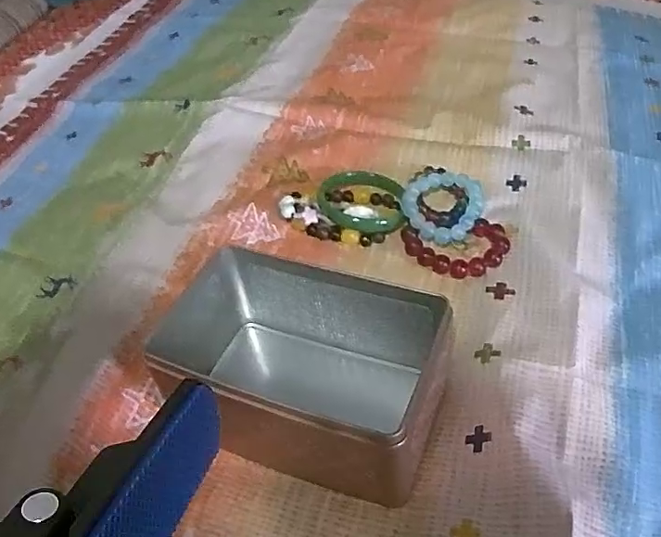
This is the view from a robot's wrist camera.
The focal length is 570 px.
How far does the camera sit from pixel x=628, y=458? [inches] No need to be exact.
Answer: Roughly 11 in
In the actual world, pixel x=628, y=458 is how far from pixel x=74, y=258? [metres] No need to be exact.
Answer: Roughly 0.42 m
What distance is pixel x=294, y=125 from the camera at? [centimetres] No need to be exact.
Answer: Roughly 53 cm
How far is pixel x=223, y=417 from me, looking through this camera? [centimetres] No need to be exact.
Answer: Roughly 28 cm
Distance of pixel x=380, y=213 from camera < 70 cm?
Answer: Yes
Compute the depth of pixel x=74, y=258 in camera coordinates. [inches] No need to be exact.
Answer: Roughly 17 in
